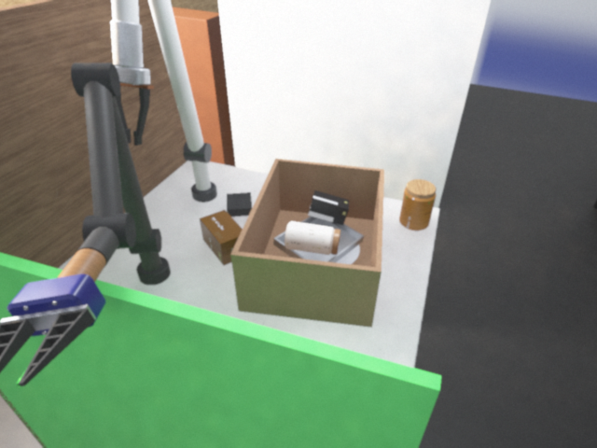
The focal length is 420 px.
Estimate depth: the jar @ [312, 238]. 96 cm.
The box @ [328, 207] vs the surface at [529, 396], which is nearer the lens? The box @ [328, 207].
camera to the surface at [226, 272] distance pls 104 cm.
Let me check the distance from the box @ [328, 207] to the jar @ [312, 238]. 15 cm.
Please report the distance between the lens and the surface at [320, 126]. 161 cm.
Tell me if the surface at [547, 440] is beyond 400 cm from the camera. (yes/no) No.
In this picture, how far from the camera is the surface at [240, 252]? 85 cm.
